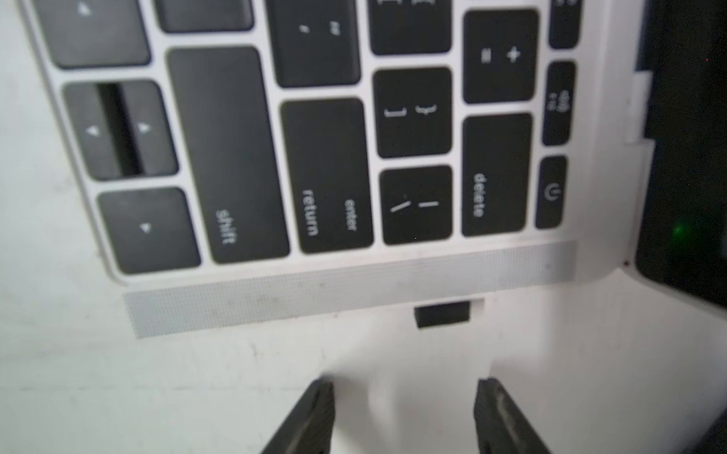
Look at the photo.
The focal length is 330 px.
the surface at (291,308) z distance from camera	0.085 m
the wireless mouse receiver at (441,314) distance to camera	0.089 m
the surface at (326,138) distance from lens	0.070 m
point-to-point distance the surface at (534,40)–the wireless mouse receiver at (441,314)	0.065 m
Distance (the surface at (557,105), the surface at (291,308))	0.077 m
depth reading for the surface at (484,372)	0.097 m
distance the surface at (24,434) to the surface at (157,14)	0.105 m
